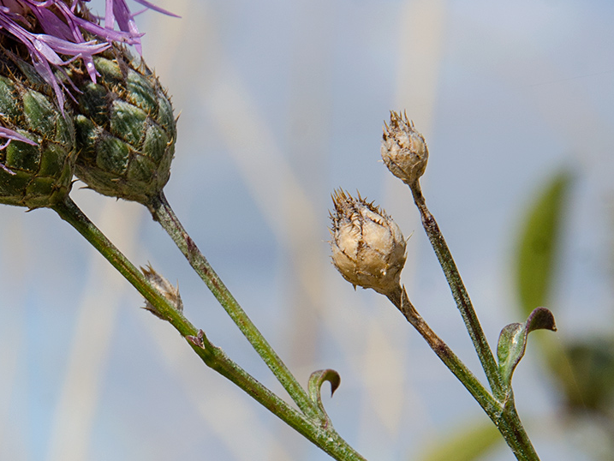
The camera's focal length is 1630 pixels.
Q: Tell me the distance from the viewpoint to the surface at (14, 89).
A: I'd say 168 millimeters.
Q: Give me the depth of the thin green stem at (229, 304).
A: About 157 millimeters.
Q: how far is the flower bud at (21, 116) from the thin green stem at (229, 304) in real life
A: It comes to 29 millimeters.
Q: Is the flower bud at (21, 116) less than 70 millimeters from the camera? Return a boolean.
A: false
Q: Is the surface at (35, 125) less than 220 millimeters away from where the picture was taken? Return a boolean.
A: true
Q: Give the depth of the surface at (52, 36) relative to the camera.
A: That's 171 millimeters.
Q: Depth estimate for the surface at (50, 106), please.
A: About 169 millimeters from the camera.
